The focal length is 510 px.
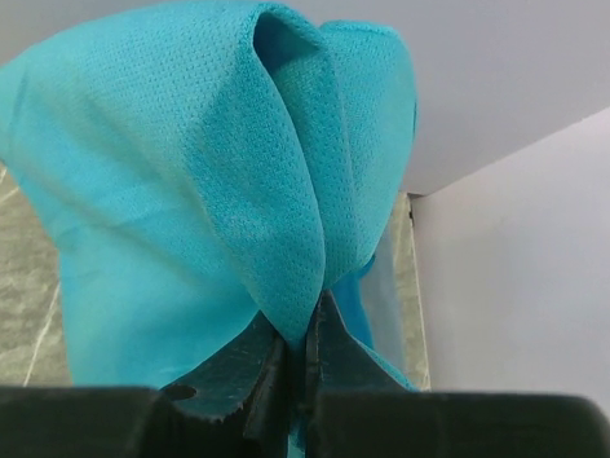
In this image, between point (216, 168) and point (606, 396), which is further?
point (606, 396)

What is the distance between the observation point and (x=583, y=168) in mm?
428

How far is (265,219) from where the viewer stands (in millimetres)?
113

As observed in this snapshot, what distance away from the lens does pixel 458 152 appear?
1.595ft

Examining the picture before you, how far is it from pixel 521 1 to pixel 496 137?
18.9 cm

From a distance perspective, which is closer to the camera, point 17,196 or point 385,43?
point 385,43

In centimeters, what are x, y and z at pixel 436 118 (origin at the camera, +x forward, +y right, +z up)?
(41.5, 10.8, 9.1)

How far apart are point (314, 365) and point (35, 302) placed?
368 millimetres

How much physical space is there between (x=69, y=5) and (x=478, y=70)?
256 mm

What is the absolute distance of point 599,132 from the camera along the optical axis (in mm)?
417

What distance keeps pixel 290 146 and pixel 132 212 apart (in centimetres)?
6.3

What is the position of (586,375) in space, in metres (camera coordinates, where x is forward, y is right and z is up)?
(0.411, 0.234, -0.122)

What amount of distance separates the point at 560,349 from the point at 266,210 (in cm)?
41.0

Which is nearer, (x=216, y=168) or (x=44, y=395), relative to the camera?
(x=44, y=395)

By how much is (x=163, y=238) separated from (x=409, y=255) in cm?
45.1

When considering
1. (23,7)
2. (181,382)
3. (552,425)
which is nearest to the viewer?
(552,425)

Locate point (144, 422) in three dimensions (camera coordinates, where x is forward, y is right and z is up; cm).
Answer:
(3.3, -1.0, -1.2)

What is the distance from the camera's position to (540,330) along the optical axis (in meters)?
0.452

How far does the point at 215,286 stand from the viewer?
147mm

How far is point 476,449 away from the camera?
31 millimetres

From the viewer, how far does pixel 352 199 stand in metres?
0.121

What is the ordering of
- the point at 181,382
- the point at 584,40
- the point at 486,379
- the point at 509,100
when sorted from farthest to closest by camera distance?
the point at 486,379 > the point at 509,100 > the point at 584,40 > the point at 181,382

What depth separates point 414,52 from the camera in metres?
0.325
